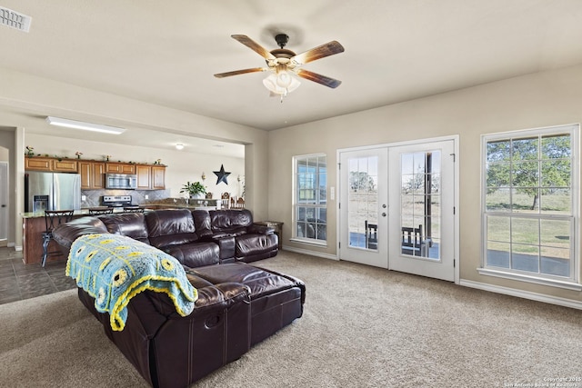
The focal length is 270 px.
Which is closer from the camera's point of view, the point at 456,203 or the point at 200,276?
the point at 200,276

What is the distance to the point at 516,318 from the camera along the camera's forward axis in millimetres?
2811

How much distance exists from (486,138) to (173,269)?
407 cm

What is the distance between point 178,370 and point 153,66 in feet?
10.2

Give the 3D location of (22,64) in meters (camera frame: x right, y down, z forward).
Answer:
(-3.04, -1.47, 3.08)

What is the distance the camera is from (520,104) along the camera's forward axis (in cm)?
337

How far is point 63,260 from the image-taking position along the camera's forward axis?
495 centimetres

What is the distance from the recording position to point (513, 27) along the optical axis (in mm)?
2375

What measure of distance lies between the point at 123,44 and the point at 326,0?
204 centimetres

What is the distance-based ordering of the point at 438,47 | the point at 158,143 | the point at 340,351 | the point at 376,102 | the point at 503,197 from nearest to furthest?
the point at 340,351 < the point at 438,47 < the point at 503,197 < the point at 376,102 < the point at 158,143

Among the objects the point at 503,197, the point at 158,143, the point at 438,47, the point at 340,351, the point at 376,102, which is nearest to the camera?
the point at 340,351

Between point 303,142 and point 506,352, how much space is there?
4551 millimetres

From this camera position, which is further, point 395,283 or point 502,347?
point 395,283

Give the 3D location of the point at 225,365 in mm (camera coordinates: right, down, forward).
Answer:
(-481, 1270, 2018)

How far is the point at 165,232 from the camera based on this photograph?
4484mm

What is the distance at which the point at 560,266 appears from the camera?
3.20 metres

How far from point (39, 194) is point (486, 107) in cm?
877

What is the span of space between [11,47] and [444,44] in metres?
4.31

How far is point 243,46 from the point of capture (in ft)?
8.98

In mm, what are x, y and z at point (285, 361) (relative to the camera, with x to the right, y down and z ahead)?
(-38, 1271, 2074)

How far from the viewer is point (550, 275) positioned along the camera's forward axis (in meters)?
3.23

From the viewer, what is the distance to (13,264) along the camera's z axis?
15.2ft
